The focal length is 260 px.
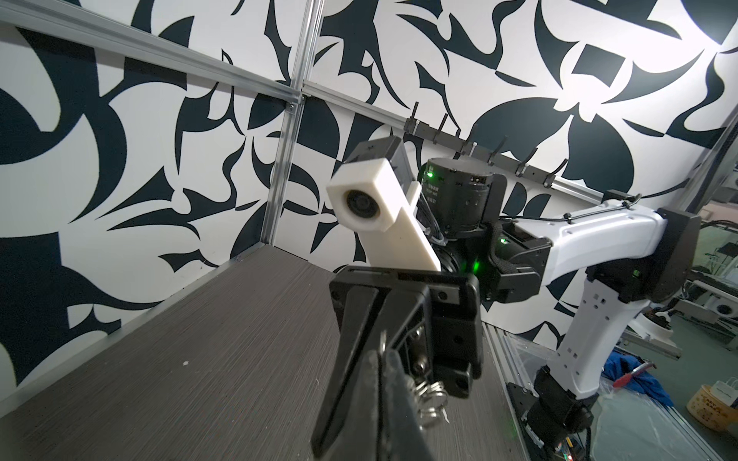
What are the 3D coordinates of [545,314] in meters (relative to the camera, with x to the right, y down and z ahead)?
(0.509, 0.263, 0.776)

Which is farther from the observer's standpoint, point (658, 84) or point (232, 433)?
point (658, 84)

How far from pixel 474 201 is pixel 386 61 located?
57.5cm

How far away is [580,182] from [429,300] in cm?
70.6

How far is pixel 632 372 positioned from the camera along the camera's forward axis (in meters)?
0.761

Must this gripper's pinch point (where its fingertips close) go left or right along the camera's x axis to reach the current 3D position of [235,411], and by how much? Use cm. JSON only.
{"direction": "left", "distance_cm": 20.7}

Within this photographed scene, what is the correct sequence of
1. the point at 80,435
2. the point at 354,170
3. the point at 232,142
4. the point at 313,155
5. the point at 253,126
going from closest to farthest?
the point at 354,170 → the point at 80,435 → the point at 232,142 → the point at 253,126 → the point at 313,155

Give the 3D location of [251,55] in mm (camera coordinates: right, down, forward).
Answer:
(-254, -316, 523)

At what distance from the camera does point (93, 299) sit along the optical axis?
38.9 cm

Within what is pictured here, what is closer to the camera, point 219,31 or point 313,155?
point 219,31

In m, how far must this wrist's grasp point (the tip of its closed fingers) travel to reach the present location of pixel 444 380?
0.086

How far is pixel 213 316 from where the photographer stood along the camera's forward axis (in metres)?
0.510

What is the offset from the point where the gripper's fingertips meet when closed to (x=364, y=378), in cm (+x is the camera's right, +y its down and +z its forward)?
(-0.3, -0.6, -1.8)

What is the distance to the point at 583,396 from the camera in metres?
0.432

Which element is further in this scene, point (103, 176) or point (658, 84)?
point (658, 84)

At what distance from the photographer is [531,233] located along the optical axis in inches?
10.88

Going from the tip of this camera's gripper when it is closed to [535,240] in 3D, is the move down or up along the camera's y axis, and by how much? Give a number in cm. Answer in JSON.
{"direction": "up", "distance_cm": 3.2}

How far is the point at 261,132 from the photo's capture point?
0.644m

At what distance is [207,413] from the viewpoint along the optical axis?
36.4cm

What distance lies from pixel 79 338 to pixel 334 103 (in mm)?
655

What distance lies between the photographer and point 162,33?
0.353 m

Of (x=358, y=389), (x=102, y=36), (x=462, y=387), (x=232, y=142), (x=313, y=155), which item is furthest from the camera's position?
(x=313, y=155)

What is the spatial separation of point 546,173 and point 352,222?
0.677 metres

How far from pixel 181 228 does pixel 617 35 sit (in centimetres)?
99.6

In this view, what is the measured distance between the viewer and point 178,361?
1.351ft

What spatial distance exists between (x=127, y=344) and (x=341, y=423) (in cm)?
49.4

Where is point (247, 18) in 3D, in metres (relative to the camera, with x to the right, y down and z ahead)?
(-0.240, -0.356, 0.481)
